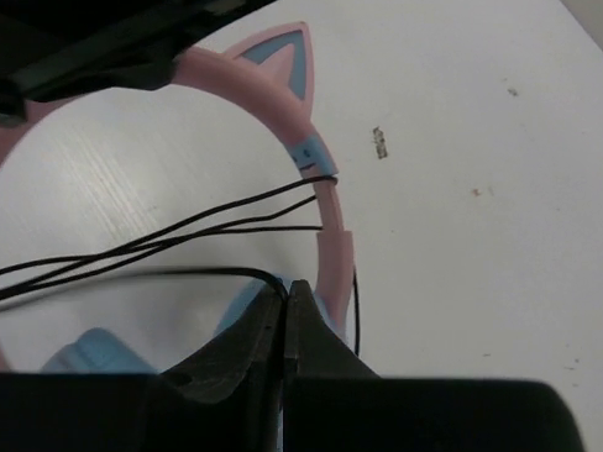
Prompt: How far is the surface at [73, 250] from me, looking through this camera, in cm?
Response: It's 35.5 centimetres away.

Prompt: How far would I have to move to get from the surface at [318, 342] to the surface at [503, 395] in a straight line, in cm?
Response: The distance is about 6.2 centimetres.

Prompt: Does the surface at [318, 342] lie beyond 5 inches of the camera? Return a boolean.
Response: false

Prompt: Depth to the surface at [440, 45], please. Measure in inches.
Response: The depth is 19.3 inches.

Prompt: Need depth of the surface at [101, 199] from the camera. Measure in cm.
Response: It's roughly 37.0 centimetres from the lens.

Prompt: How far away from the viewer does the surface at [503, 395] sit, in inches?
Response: 1.3 inches or so.

